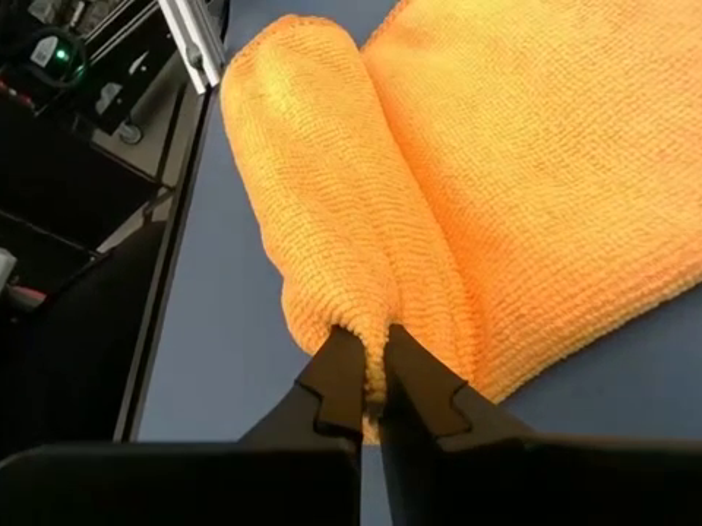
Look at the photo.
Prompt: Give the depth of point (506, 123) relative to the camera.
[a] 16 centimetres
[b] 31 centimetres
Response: [a] 16 centimetres

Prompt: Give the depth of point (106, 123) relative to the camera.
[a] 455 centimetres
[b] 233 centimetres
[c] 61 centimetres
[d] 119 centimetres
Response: [b] 233 centimetres

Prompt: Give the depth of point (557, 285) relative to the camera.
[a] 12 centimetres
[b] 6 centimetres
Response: [a] 12 centimetres

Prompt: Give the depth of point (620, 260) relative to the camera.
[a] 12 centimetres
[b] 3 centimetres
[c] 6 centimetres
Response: [a] 12 centimetres

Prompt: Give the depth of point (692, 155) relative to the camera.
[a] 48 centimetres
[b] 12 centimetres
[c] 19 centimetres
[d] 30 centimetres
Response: [b] 12 centimetres

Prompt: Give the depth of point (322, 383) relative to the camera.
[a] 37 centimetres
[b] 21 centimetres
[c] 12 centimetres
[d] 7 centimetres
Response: [d] 7 centimetres

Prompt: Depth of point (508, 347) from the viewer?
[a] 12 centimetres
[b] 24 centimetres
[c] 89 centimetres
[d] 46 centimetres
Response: [a] 12 centimetres

